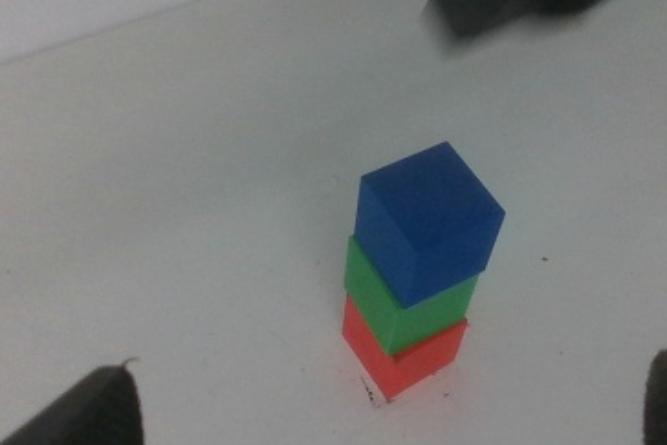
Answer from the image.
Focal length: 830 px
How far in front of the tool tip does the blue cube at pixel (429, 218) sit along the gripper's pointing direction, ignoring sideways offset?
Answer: ~25 cm
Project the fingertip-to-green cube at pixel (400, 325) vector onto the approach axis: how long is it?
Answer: ~27 cm
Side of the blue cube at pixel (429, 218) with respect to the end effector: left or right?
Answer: right
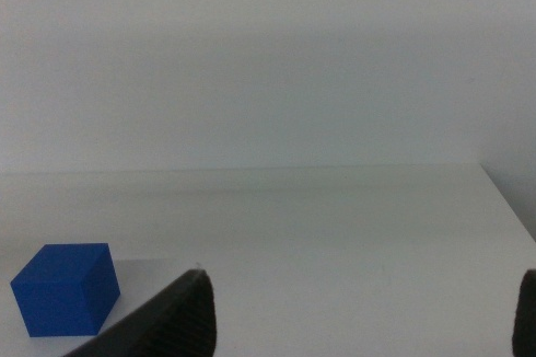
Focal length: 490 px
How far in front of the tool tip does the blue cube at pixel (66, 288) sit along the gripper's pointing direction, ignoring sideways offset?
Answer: ~20 cm
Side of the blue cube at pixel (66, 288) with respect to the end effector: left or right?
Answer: left
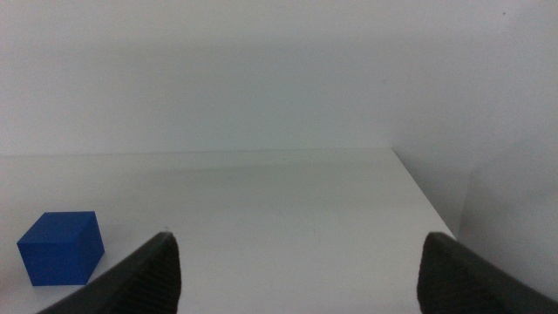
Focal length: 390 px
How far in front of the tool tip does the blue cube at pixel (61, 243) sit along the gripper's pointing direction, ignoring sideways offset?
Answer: ~20 cm
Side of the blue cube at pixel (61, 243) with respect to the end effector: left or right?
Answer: left
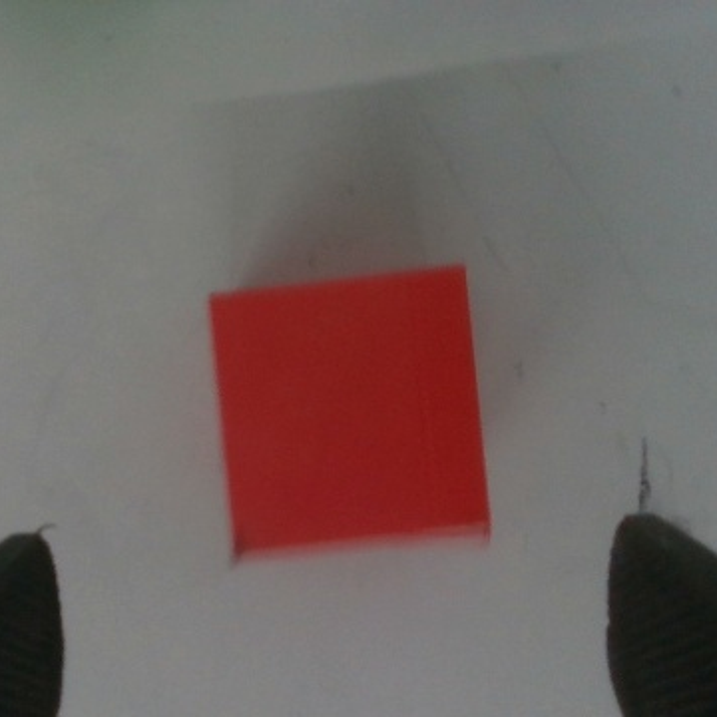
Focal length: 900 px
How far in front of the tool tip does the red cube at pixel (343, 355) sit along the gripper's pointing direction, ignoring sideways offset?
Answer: ~7 cm
